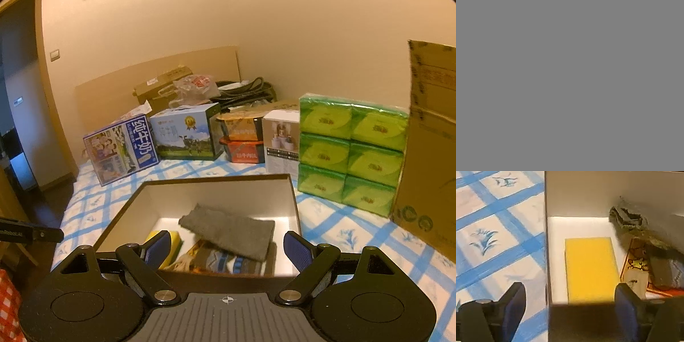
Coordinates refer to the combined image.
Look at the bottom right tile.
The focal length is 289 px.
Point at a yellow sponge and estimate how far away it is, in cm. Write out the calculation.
Pixel: (591, 268)
Opposite edges: (565, 272), (618, 270)
Size in the image = √((618 - 565)² + (272 - 270)²) = 53 px
True size ≈ 7.1 cm
Depth = focal length × true size / size in the image = 289 × 7.1 / 53 = 38.7 cm
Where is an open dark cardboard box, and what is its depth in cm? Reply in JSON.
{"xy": [672, 174], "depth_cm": 46.1}
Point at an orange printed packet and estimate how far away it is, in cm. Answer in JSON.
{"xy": [635, 263], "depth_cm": 43.9}
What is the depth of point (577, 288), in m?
0.367
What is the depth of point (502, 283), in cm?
40.2
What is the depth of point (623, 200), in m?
0.491
